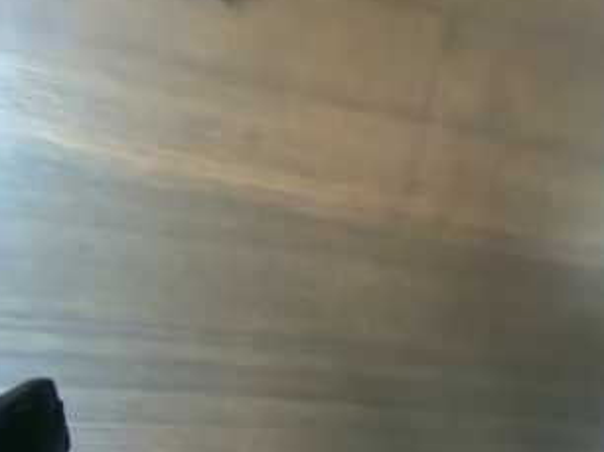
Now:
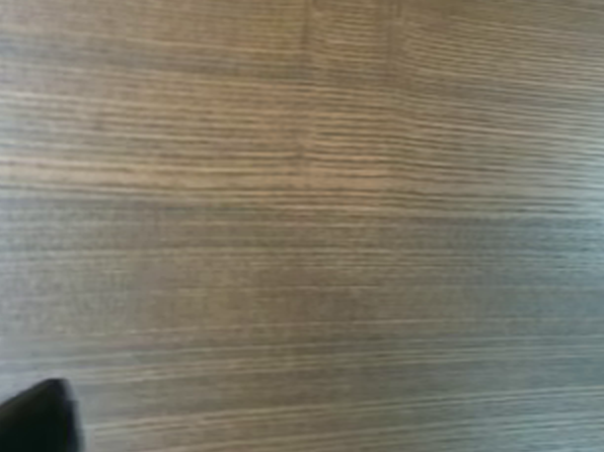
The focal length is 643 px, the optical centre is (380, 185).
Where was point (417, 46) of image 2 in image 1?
[520, 104]
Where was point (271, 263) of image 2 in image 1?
[376, 276]
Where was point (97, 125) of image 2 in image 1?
[251, 138]
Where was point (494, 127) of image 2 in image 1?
[578, 182]
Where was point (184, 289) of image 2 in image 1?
[301, 288]
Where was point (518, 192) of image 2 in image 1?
[592, 243]
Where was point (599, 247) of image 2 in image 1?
out of view
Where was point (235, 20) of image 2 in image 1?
[374, 64]
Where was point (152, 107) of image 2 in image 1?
[297, 128]
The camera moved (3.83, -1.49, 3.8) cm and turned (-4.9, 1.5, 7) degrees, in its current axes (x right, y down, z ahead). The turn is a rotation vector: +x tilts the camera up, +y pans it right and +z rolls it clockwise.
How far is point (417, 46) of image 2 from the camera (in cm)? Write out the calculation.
In image 1: (520, 104)
Lens distortion: small
Corrected for the turn = (520, 104) rotated by (4.9, -1.5, -7) degrees = (490, 32)
Disparity in x = 490 − 417 = 73 px
Pixels from centre = 490 − 380 = 110 px
Depth = (focal length × move right − pixels from centre × move ahead) / disparity = (643 × 3.83 − 110 × 3.8) / 73 = (2462.69 − 418) / 73 = 2044.69 / 73 = 28.0 cm
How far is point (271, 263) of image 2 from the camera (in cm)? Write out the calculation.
In image 1: (376, 276)
Lens distortion: small
Corrected for the turn = (376, 276) rotated by (4.9, -1.5, -7) degrees = (367, 221)
Disparity in x = 367 − 271 = 96 px
Pixels from centre = 367 − 380 = -13 px
Depth = (focal length × move right − pixels from centre × move ahead) / disparity = (643 × 3.83 − (-13) × 3.8) / 96 = (2462.69 − (-49.4)) / 96 = 2512.09 / 96 = 26.2 cm
